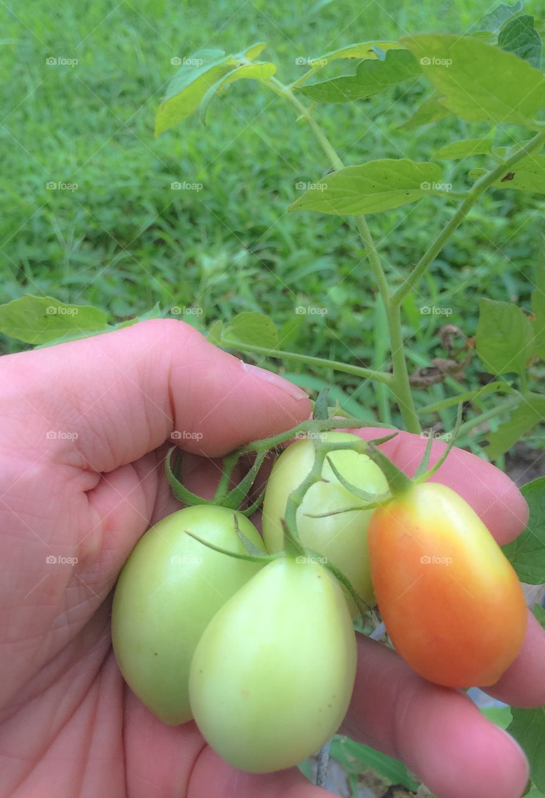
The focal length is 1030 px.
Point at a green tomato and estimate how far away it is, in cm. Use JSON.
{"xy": [176, 603], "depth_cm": 26.5}
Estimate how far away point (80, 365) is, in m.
0.289
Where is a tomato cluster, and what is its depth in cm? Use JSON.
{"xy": [300, 611], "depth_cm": 24.3}
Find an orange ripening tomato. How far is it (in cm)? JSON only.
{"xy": [444, 587], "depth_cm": 24.2}
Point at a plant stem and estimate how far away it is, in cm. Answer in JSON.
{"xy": [376, 269], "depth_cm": 31.5}
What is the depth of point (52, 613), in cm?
28.5
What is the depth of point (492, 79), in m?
0.232
